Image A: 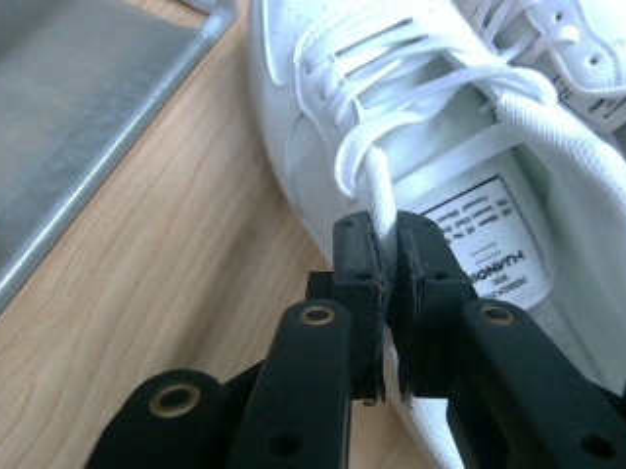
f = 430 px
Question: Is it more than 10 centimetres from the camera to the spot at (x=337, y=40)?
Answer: Yes.

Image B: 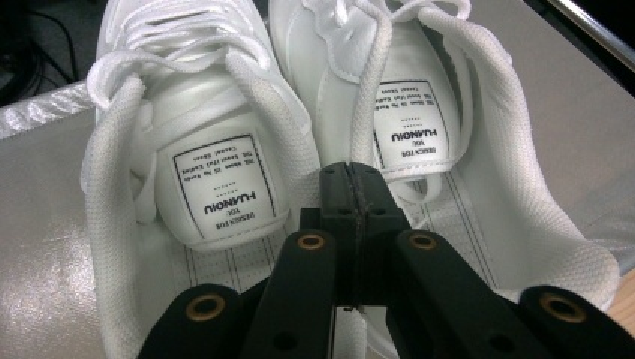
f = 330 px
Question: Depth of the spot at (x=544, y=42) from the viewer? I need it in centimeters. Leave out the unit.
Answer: 26.2

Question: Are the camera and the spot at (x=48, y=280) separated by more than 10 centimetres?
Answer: Yes.

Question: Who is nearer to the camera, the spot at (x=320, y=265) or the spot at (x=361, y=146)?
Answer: spot at (x=320, y=265)

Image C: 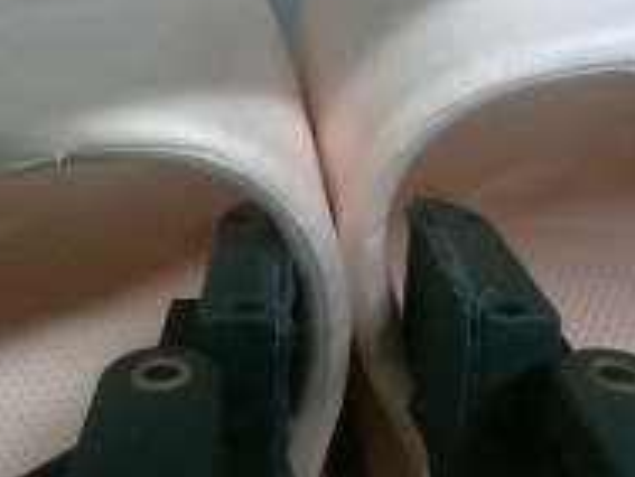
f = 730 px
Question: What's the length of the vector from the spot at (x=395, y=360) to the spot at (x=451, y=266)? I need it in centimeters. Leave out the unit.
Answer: 1.9

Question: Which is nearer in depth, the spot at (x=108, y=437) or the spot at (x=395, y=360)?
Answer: spot at (x=108, y=437)

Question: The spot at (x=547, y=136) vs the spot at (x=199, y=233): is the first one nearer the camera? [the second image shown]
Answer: No.

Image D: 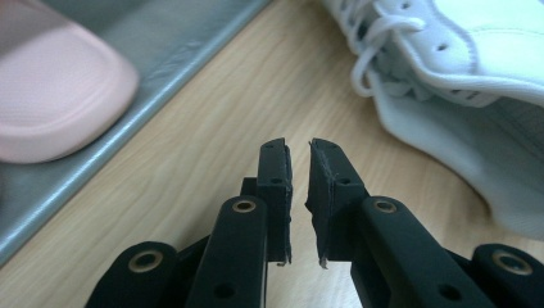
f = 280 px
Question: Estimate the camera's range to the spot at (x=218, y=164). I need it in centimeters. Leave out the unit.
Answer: 16.9

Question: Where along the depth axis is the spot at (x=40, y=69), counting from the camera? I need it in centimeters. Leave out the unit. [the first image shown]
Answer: 22.7

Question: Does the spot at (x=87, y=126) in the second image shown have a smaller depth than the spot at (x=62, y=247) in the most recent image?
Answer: No.

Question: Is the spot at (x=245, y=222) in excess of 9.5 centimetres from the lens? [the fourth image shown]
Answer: No.

